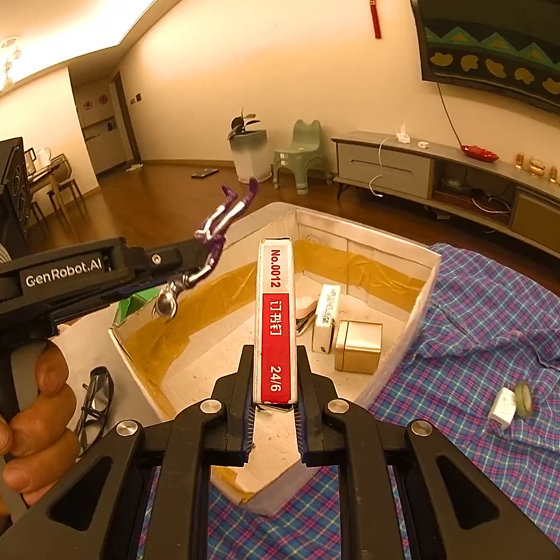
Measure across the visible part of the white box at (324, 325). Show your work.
True span ≈ 8.7 cm
Opposite edges: (321, 352), (331, 285)
Apparent span = sqrt((331 - 321)^2 + (352 - 285)^2) = 68 px
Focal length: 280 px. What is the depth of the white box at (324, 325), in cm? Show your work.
Distance = focal length * true span / apparent span = 280 * 8.7 / 68 = 35.8 cm
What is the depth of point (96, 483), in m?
0.05
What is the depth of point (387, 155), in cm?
131.3
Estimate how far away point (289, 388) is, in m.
0.09
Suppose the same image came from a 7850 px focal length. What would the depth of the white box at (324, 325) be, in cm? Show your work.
Distance = focal length * true span / apparent span = 7850 * 8.7 / 68 = 1004.3 cm
